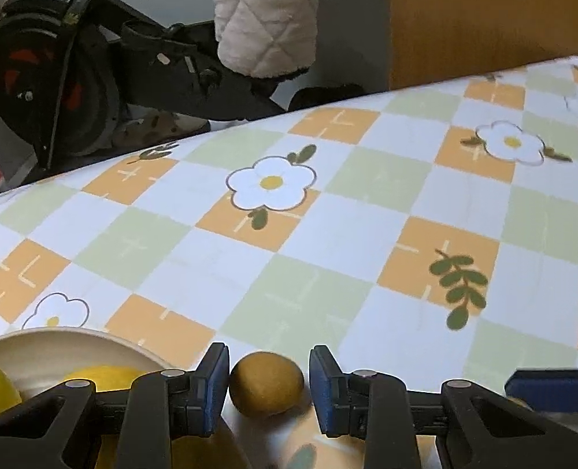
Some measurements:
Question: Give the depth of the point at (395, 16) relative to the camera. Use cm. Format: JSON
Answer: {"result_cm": 46.6}

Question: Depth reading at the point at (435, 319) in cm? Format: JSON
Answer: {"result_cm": 19.0}

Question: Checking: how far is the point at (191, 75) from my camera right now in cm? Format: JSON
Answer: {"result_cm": 88.1}

